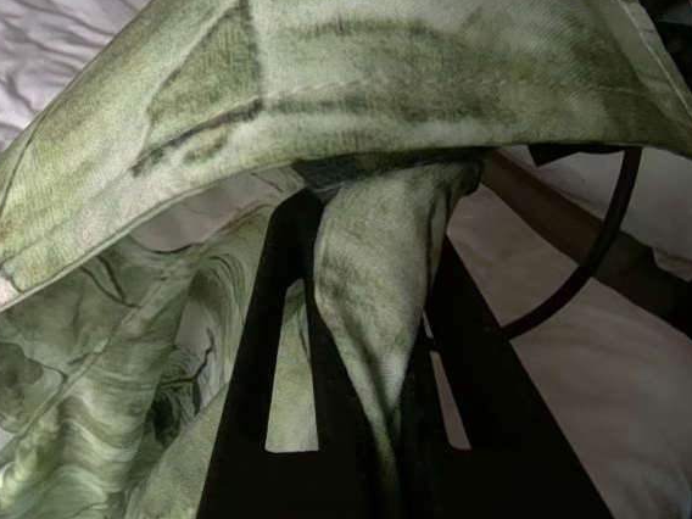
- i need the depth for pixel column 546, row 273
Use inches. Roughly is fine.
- 31in
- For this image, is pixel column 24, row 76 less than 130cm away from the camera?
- Yes
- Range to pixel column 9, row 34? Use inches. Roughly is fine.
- 31in
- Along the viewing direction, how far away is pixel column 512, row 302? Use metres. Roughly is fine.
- 0.75m
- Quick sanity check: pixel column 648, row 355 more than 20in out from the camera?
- Yes
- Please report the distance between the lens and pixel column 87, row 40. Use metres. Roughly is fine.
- 0.81m
